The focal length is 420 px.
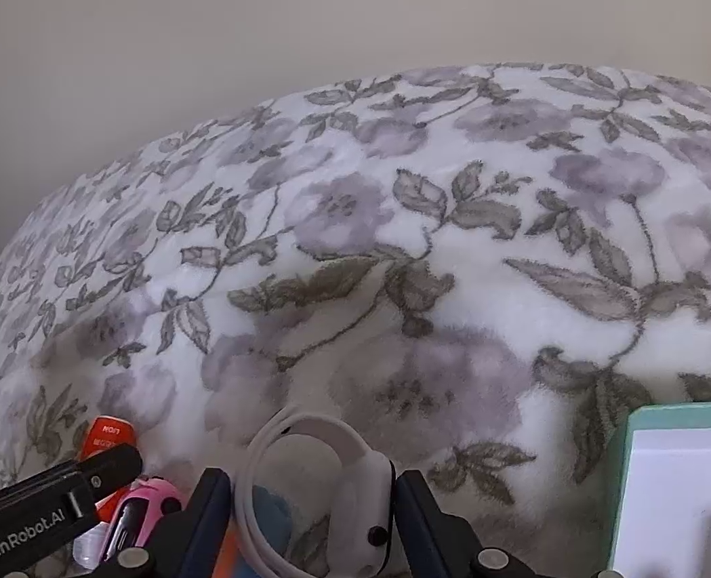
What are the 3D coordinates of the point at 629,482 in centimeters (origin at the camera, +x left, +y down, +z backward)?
(-9.1, 5.6, -10.2)

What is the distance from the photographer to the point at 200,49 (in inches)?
15.25

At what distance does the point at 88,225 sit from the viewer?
397 mm

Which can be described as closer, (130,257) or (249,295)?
(249,295)

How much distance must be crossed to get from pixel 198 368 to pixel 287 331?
51mm

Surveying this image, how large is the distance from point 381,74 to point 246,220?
0.206m

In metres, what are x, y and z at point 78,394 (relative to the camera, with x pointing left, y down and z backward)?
(0.178, 0.061, -0.220)

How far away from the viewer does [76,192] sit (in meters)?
0.522

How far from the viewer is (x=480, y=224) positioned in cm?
19.4

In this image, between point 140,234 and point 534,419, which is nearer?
point 534,419

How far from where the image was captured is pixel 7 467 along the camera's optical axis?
203 mm

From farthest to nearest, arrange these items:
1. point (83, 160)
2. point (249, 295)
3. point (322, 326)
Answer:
point (83, 160)
point (249, 295)
point (322, 326)

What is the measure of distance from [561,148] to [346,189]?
0.131 meters

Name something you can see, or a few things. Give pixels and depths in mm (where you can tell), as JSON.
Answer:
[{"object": "white smartwatch", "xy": [355, 522], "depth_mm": 103}, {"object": "pink toy", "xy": [148, 512]}, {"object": "glue stick", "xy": [106, 438], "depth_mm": 161}]

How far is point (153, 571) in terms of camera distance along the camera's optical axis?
0.060m

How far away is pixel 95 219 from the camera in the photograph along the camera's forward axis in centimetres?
40.0

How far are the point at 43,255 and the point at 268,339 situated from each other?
1.397 ft

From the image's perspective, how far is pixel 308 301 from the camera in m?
0.196
